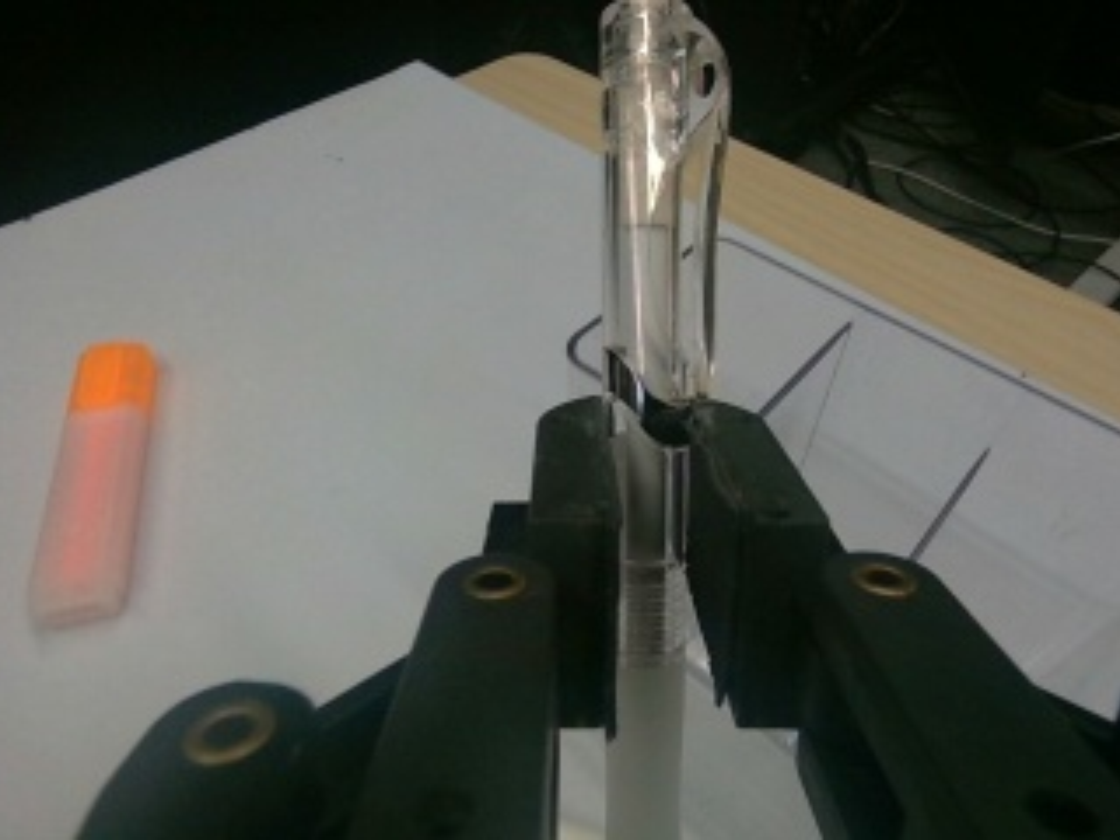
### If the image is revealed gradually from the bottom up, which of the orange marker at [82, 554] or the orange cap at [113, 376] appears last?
the orange cap

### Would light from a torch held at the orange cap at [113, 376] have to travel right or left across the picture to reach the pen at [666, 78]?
right

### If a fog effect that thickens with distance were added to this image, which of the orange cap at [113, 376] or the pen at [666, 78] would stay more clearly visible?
the pen

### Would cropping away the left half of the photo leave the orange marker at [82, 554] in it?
no

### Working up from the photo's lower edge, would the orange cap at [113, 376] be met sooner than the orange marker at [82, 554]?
no

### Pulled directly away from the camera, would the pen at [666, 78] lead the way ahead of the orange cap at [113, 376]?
no

